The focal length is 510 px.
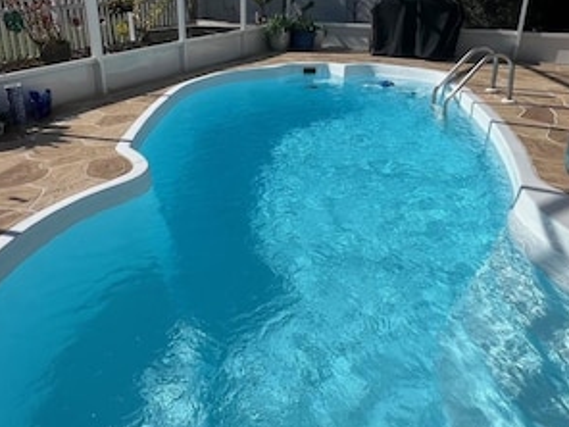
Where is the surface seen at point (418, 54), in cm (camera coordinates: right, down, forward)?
(231, -282, 911)

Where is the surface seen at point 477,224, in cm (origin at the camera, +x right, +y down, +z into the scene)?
(164, 7, 461)

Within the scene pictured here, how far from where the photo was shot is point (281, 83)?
331 inches

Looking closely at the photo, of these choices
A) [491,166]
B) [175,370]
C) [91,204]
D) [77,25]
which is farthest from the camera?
[77,25]

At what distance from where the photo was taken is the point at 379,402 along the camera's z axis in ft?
10.3

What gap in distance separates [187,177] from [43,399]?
3027 millimetres

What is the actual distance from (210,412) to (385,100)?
5888 millimetres

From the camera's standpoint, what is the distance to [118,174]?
436cm

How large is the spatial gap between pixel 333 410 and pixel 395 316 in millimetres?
933

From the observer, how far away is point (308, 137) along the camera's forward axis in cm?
677

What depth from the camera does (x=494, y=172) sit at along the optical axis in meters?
5.09

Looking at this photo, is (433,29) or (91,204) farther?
(433,29)

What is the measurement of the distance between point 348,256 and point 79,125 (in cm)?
342

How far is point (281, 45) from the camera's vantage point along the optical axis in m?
10.0

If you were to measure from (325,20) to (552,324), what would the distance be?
9.93 metres

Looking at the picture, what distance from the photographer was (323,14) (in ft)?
38.8

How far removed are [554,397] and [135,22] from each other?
8805 millimetres

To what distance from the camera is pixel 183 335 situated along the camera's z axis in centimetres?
342

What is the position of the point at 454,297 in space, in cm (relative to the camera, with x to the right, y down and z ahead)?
(120, 59, 387)

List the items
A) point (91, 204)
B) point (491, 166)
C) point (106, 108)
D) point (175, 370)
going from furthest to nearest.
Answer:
point (106, 108) → point (491, 166) → point (91, 204) → point (175, 370)

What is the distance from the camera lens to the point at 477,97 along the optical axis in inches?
261

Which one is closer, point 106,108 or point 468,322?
point 468,322

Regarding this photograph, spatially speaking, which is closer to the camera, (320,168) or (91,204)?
(91,204)
